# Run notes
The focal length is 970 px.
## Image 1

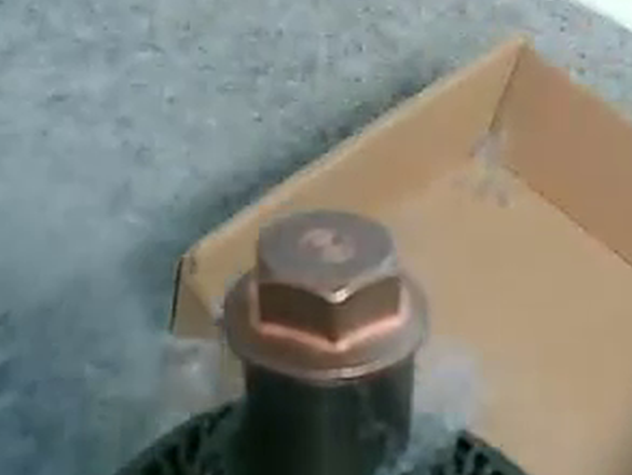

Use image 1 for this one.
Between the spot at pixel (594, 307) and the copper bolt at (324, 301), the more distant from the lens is the spot at pixel (594, 307).
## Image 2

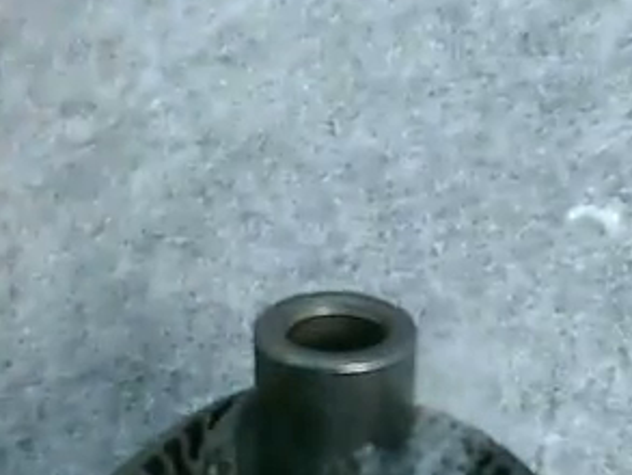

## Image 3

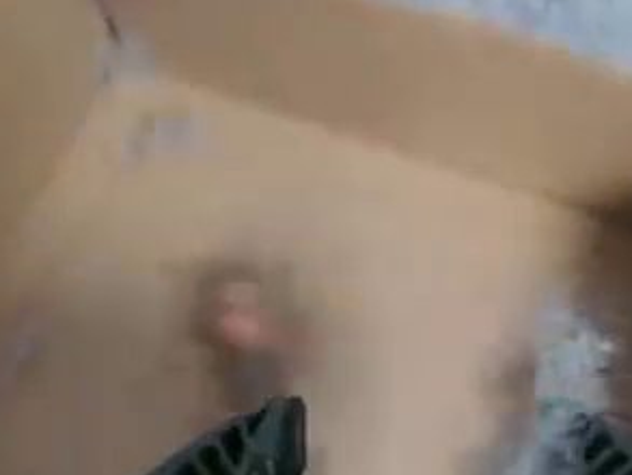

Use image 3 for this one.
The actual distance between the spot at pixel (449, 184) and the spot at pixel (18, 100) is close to 9.1 centimeters.
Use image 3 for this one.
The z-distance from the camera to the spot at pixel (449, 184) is 21.3 centimeters.
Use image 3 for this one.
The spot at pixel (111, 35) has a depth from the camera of 21.7 centimeters.
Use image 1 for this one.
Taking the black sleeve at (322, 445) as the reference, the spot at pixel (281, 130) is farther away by 24.8 centimeters.
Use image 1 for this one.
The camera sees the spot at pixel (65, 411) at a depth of 26.9 centimeters.
